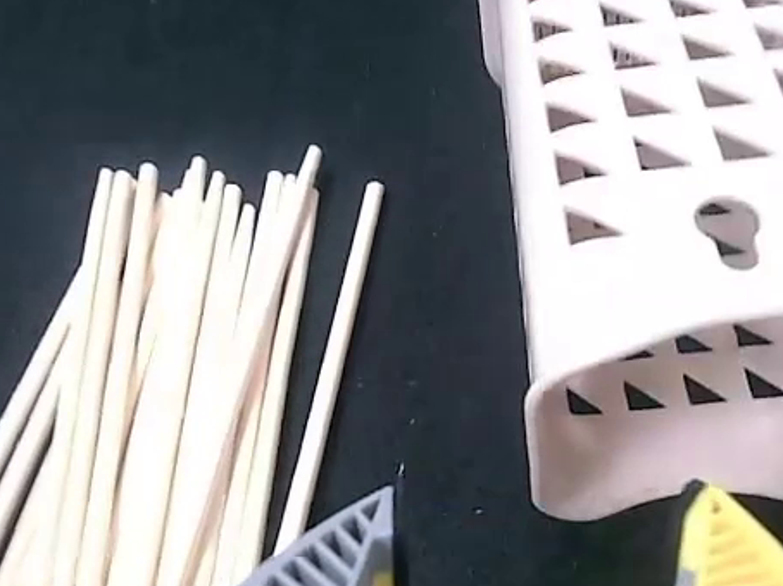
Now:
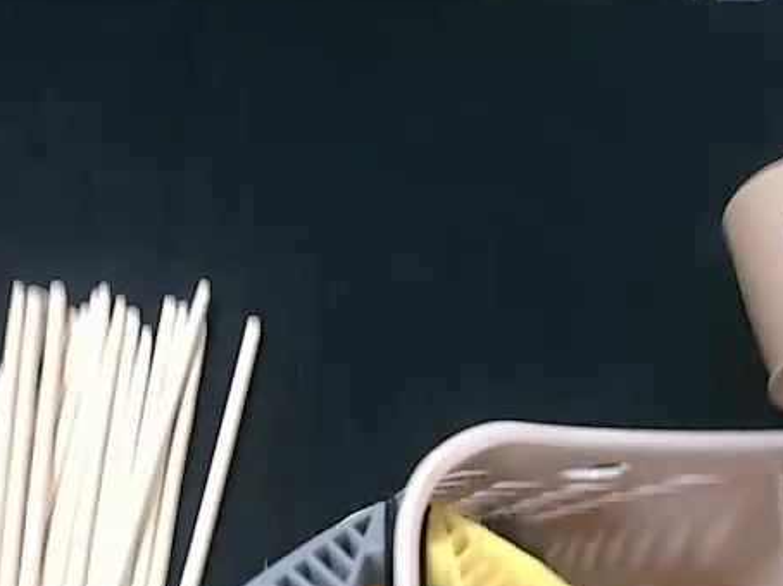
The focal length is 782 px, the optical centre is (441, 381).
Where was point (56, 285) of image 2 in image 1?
[145, 169]
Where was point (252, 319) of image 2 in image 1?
[372, 186]
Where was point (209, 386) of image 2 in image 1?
[322, 265]
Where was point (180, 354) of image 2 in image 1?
[284, 231]
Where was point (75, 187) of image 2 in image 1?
[168, 76]
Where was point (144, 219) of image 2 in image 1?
[244, 98]
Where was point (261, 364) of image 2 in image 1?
[383, 234]
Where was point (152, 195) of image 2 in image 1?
[253, 73]
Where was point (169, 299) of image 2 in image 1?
[274, 174]
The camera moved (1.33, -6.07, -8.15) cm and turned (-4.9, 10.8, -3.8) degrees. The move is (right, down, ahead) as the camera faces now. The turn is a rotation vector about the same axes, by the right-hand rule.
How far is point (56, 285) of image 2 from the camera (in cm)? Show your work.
Same point in image 1: (145, 169)
Lens distortion: small
With the camera's turn undone = (145, 169) rotated by (4.9, -10.8, 3.8) degrees = (-32, 43)
Shift in y = 43 - 285 = -242 px
Pixels from centre = 43 - 381 = -338 px
Depth = (focal length × move down - pixels from centre × move ahead) / shift = (782 × (-6.07) - (-338) × (-8.15)) / (-242) = (-4746.74 - 2754.7) / (-242) = -7501.44 / (-242) = 31.0 cm
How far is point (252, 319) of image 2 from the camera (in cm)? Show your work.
Same point in image 1: (372, 186)
Lens distortion: small
With the camera's turn undone = (372, 186) rotated by (4.9, -10.8, 3.8) degrees = (232, 95)
Shift in y = 95 - 319 = -224 px
Pixels from centre = 95 - 381 = -286 px
Depth = (focal length × move down - pixels from centre × move ahead) / shift = (782 × (-6.07) - (-286) × (-8.15)) / (-224) = (-4746.74 - 2330.9) / (-224) = -7077.64 / (-224) = 31.6 cm
